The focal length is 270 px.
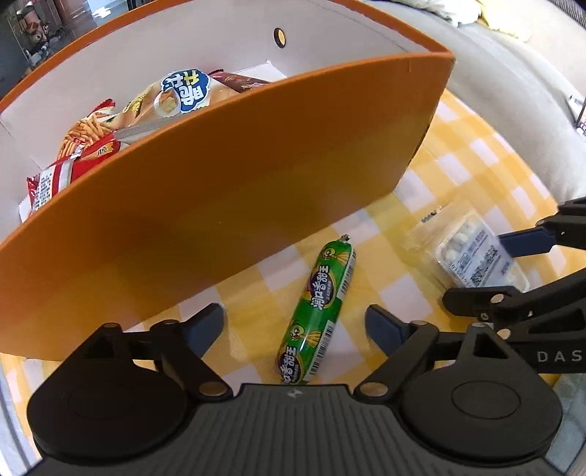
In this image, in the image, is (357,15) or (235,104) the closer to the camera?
(235,104)

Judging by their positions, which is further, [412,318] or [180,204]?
[412,318]

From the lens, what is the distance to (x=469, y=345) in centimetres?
7.2

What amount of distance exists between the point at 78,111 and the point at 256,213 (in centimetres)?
23.2

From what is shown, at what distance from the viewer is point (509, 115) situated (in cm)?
30.2

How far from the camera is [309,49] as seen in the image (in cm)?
18.6

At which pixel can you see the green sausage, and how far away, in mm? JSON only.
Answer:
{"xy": [319, 311], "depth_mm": 136}

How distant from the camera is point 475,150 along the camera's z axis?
0.691 ft

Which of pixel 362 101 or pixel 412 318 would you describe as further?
pixel 412 318

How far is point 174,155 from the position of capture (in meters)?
0.07

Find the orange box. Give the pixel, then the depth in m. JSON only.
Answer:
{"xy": [256, 176], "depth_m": 0.096}

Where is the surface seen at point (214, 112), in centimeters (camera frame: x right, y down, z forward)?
(-2.1, -3.5, 6.4)

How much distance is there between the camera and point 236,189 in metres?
0.10

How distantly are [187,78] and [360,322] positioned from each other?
19.8cm

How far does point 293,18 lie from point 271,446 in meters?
0.27

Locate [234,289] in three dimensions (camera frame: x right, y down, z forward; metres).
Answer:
(-0.036, 0.026, 0.160)

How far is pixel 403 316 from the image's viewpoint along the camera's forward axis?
15.3 centimetres

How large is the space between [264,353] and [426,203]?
0.15 metres

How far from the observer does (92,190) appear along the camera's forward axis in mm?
60
